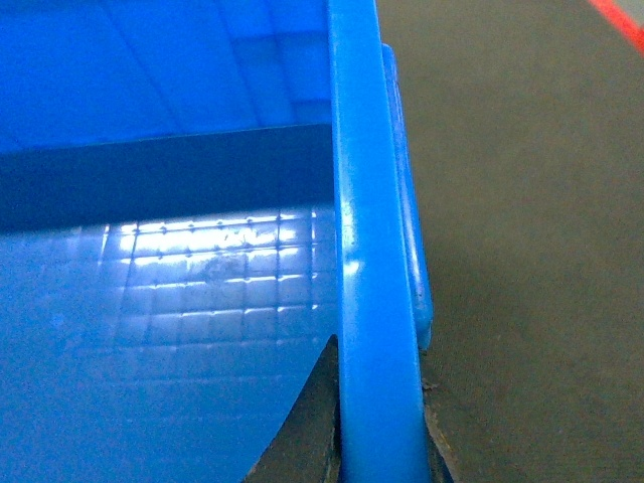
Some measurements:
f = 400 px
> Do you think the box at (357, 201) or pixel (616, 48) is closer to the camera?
box at (357, 201)
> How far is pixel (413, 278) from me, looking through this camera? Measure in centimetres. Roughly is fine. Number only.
8
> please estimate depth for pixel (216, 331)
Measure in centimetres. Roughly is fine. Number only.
25
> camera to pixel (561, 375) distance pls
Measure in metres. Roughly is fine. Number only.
0.27
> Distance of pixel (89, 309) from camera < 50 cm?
yes
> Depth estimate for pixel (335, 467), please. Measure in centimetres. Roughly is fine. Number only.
7
